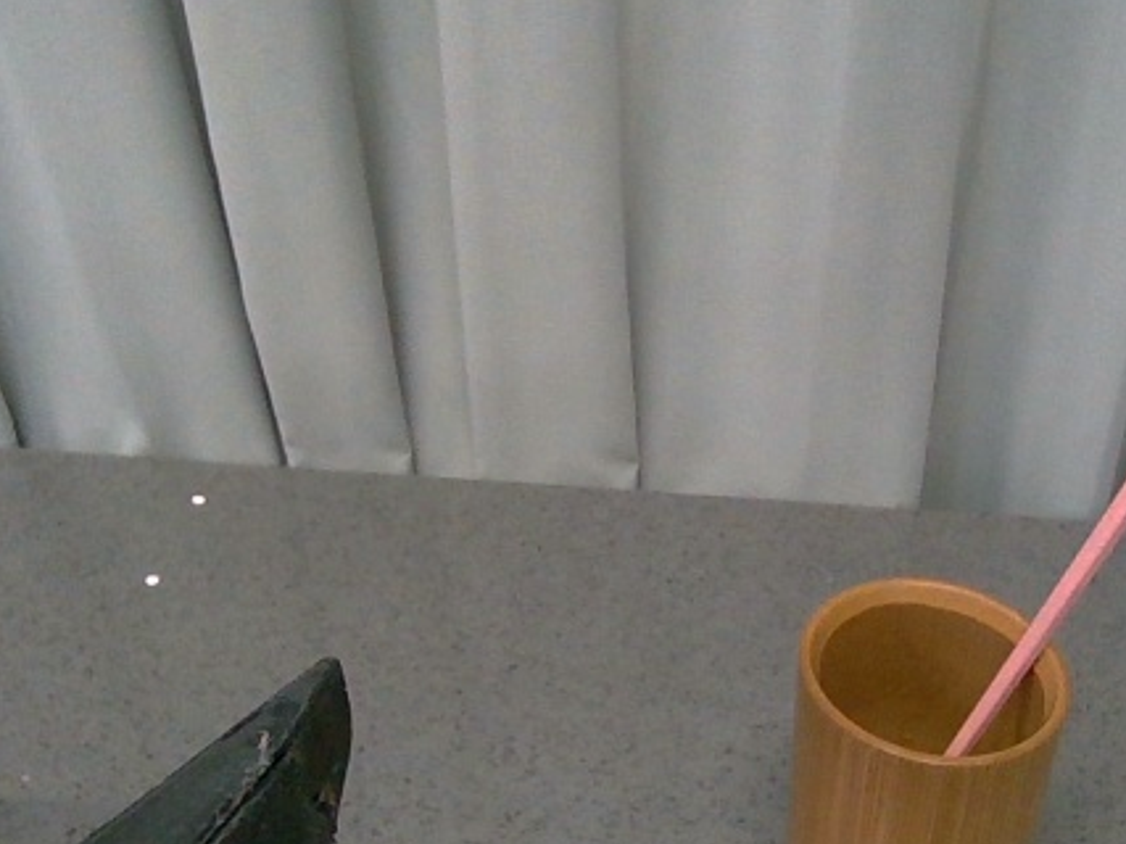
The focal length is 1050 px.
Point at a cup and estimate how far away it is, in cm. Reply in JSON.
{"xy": [911, 840], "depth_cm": 31.0}
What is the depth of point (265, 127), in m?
0.527
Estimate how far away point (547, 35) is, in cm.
49.7
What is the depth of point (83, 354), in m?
0.651
